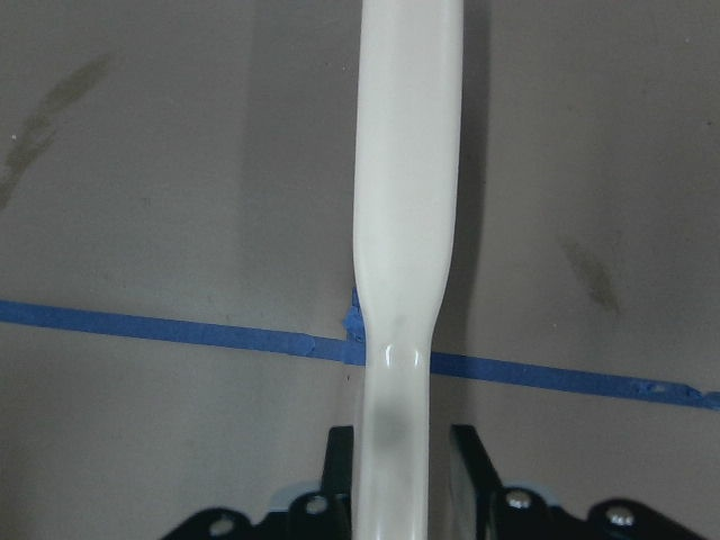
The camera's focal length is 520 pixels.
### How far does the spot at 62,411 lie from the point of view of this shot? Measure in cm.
24.1cm.

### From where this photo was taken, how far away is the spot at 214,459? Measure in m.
0.240m.

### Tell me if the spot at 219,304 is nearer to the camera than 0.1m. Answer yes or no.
No.

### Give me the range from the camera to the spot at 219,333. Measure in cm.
24.2cm.

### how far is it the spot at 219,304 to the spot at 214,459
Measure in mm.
71mm.

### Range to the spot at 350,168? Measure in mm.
245mm.

